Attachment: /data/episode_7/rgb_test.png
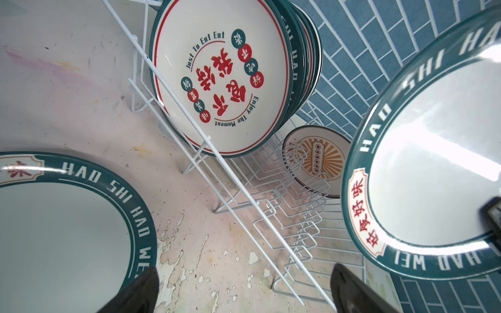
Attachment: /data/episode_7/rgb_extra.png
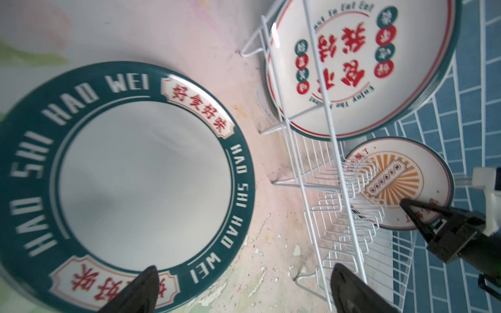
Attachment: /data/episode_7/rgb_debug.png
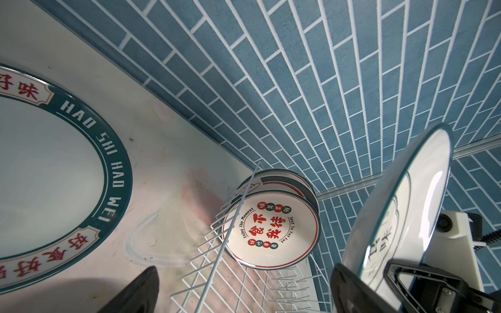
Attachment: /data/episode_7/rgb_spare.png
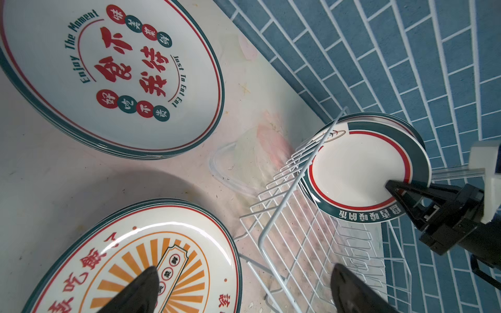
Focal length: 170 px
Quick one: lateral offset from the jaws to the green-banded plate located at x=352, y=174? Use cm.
21.3 centimetres to the right
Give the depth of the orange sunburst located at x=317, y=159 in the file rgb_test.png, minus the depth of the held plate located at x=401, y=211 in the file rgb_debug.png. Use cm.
23.7 centimetres
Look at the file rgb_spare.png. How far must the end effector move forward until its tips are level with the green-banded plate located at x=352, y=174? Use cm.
~23.5 centimetres
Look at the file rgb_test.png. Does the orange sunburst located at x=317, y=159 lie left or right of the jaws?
right
